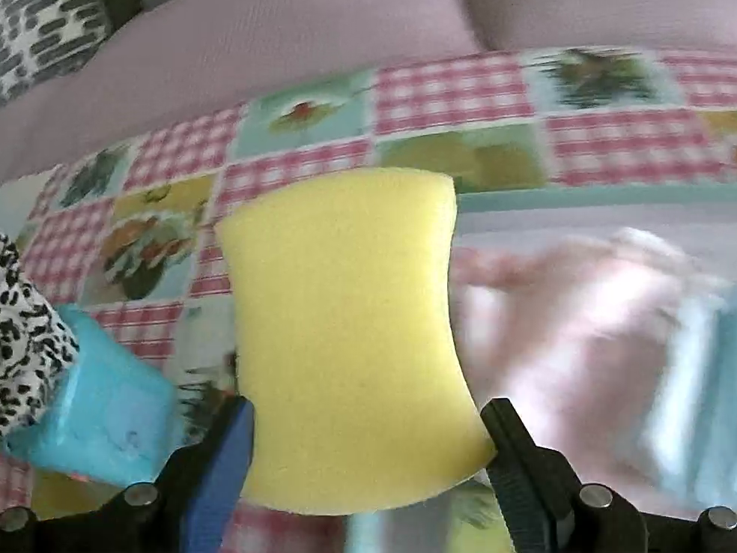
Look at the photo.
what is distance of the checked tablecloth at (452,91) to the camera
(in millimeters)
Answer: 333
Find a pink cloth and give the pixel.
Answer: (570,311)
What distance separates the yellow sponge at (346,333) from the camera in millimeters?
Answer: 117
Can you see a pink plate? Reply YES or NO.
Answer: NO
